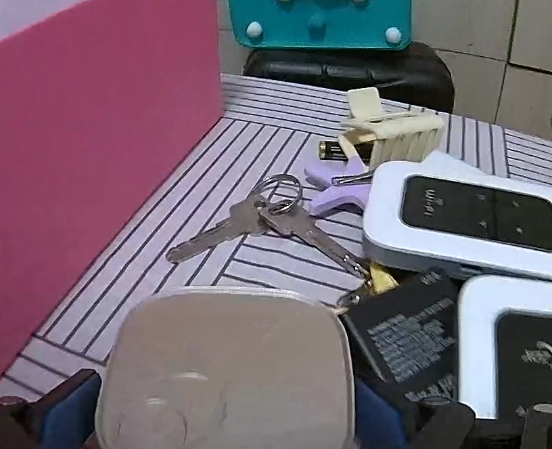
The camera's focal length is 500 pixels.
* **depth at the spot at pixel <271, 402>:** 0.122 m.
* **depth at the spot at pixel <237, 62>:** 1.030 m.
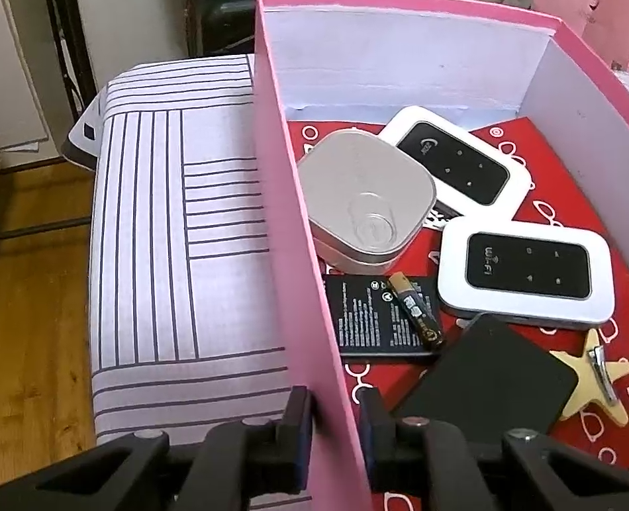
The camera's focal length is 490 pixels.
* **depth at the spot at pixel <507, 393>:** 0.201 m.
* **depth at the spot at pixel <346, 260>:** 0.253 m.
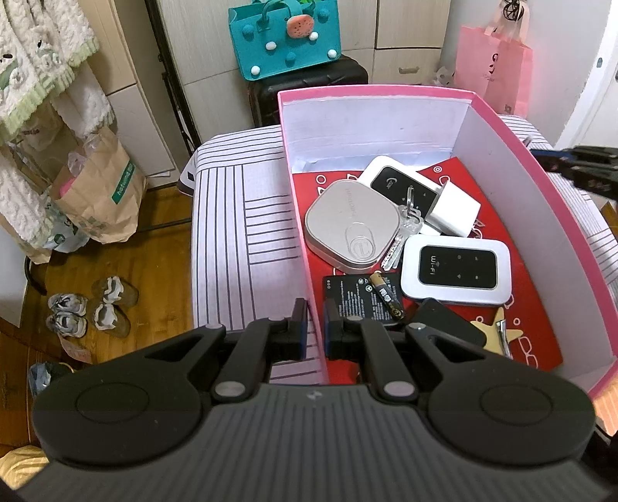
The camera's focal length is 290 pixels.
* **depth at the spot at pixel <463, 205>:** 0.240 m.
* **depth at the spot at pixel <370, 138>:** 0.284 m.
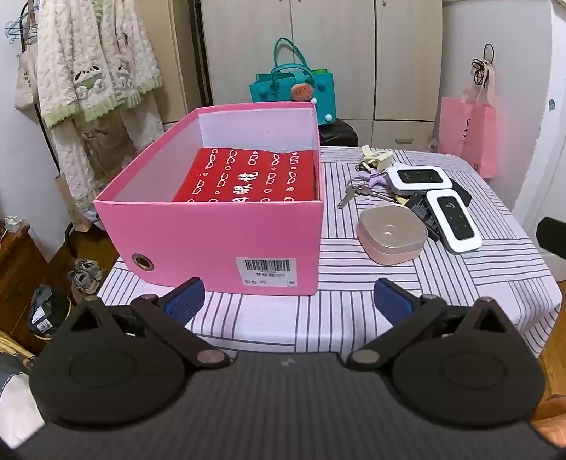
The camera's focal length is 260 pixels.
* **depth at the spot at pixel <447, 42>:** 0.875 m.
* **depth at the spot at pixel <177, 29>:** 0.929 m.
